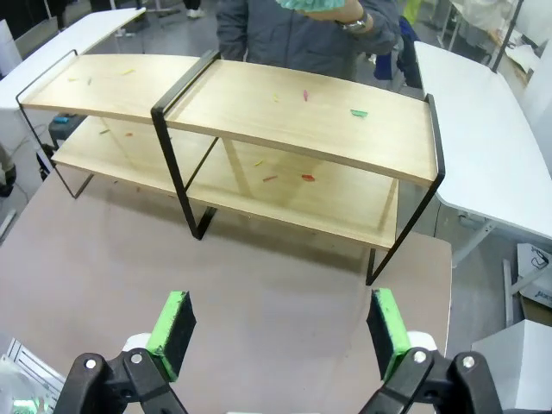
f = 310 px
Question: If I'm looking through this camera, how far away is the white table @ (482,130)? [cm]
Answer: 94.7 centimetres.

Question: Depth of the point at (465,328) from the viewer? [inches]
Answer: 49.1 inches.

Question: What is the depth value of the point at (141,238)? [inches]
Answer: 27.6 inches.

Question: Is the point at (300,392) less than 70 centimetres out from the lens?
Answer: Yes.

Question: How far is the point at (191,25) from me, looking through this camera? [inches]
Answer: 128.6 inches.

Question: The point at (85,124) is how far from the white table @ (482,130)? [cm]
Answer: 129.5 centimetres.

